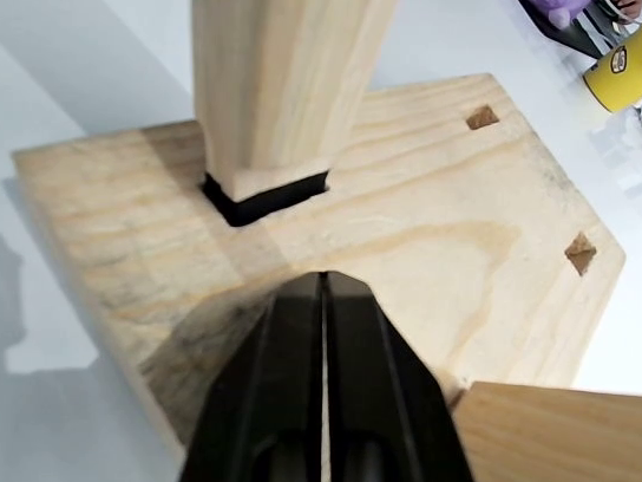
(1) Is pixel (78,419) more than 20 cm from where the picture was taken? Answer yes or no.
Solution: No
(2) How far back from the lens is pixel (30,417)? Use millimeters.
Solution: 90 mm or so.
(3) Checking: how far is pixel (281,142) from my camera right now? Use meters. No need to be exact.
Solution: Pixel (281,142) sits about 0.09 m away.
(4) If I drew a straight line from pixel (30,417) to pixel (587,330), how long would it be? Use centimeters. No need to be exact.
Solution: Around 20 cm.
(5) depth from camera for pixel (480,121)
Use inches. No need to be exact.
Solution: 7 in from the camera.
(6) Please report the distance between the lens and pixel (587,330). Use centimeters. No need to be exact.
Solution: Around 15 cm.
